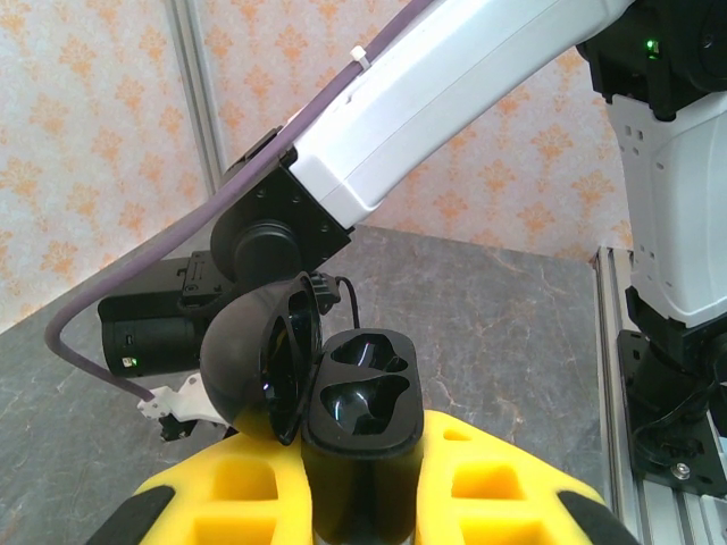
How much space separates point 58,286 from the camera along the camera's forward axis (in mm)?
656

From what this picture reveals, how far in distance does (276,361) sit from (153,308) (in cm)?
21.2

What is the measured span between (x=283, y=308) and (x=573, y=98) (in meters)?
0.67

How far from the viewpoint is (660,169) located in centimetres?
27.7

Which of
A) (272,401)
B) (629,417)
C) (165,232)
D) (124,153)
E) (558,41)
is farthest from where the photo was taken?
(165,232)

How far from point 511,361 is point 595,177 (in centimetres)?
33.8

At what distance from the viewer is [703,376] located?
1.243 feet

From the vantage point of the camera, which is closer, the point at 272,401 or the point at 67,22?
the point at 272,401

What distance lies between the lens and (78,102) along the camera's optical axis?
63.8cm

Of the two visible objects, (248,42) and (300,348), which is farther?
(248,42)

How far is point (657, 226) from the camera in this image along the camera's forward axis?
30.9 centimetres

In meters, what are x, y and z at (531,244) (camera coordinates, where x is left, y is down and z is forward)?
(-0.292, -0.049, 0.752)

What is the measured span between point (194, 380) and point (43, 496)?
180 mm

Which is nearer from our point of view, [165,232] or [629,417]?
[629,417]

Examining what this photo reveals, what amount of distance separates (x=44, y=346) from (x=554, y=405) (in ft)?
1.95

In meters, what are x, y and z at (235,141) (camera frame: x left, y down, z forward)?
(0.238, -0.258, 0.868)

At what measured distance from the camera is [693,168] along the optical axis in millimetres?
267

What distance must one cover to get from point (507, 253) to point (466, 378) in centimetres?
28.1

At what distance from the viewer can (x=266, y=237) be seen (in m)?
0.21

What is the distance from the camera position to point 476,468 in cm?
6.8

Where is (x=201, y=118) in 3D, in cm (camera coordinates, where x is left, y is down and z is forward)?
(29.4, -29.1, 83.6)

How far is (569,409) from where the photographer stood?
450 mm

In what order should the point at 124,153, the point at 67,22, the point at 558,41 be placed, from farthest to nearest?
the point at 124,153
the point at 67,22
the point at 558,41
